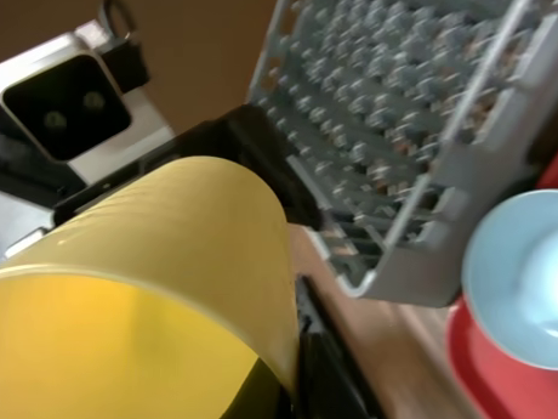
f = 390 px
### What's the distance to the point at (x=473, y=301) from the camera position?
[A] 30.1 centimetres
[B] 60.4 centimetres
[A]

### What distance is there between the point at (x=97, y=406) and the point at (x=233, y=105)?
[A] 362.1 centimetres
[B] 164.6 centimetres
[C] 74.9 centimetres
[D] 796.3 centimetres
[C]

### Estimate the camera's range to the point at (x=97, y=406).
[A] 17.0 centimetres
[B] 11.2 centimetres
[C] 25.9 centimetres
[B]

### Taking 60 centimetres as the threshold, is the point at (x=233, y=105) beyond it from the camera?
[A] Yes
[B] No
[A]

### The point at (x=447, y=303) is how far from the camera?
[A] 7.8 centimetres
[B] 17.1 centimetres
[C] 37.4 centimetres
[C]

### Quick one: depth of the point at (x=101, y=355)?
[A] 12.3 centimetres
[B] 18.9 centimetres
[A]

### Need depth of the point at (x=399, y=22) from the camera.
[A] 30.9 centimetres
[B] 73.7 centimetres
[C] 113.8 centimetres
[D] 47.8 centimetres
[D]

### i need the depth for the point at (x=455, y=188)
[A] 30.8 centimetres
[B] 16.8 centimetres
[A]

